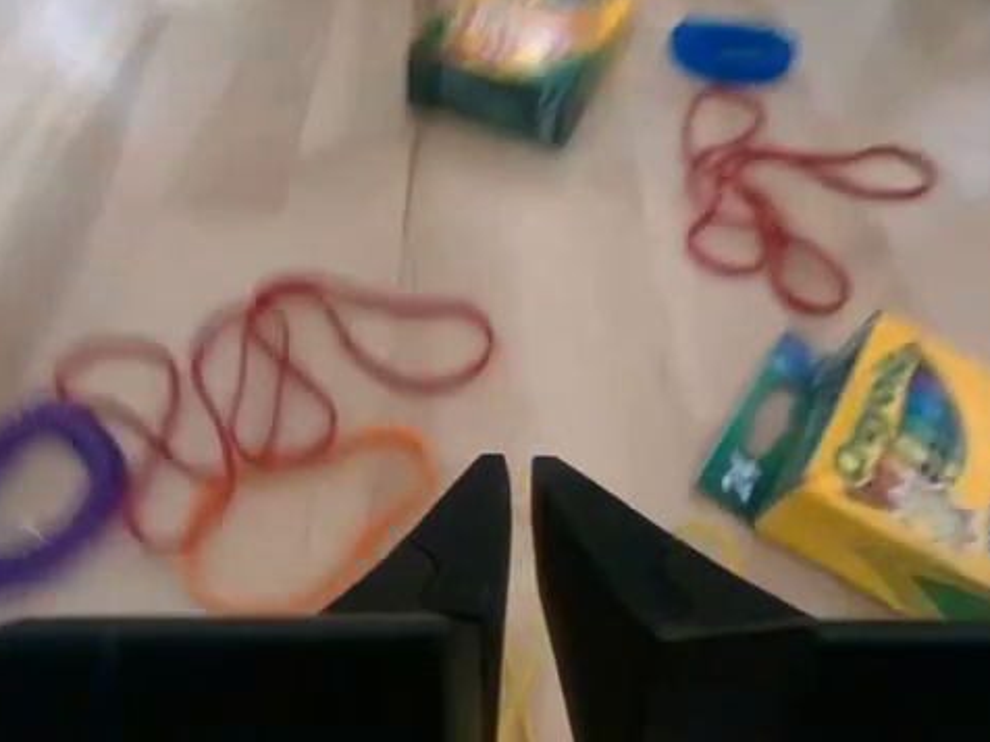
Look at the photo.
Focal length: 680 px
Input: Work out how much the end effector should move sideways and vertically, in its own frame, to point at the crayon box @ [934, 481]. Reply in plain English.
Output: The alignment correction needed for the crayon box @ [934, 481] in the end effector's frame is 10.9 centimeters to the right and 2.7 centimeters down.
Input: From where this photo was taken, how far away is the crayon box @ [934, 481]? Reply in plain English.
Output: In camera coordinates, the crayon box @ [934, 481] has a depth of 16.7 centimeters.
